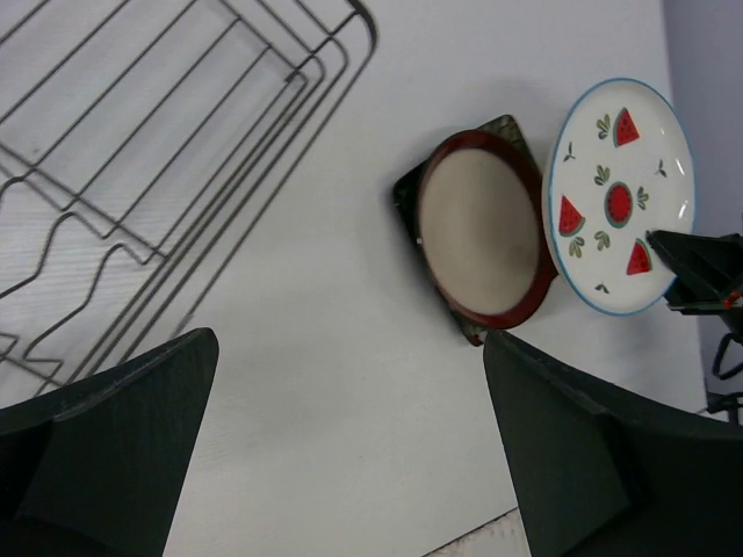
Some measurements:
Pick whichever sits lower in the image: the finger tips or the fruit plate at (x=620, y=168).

the finger tips

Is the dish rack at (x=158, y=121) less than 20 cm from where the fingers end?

no

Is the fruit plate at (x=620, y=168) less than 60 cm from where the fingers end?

yes

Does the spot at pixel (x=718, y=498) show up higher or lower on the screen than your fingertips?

lower

